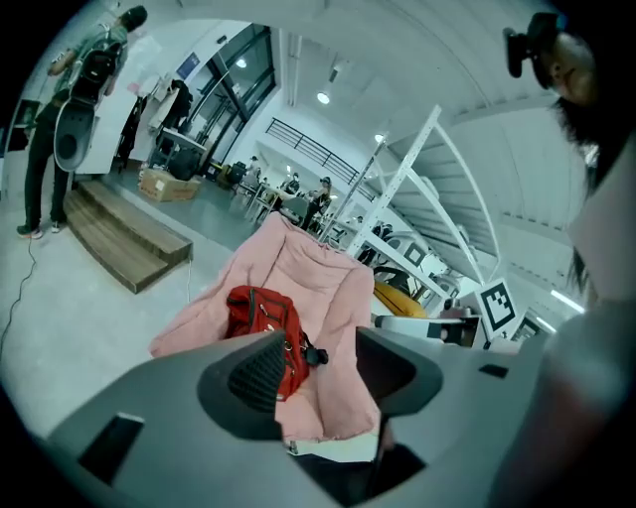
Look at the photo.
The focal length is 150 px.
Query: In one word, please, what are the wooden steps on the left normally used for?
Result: Climbing
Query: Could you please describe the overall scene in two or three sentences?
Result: This is a wide, fisheye view of a bright indoor workspace with white walls and a high ceiling. A padded seat with a bag on it is in front of the camera, and a person stands near some wooden steps on the left. More people and tables can be seen in the background, and another person is close by on the right.
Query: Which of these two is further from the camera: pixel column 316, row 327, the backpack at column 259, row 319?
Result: pixel column 316, row 327
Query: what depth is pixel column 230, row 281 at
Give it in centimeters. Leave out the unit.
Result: 45.2
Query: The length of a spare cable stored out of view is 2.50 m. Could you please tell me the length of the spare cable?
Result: It is 2.50 m.
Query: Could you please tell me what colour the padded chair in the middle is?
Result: The padded chair is pink.
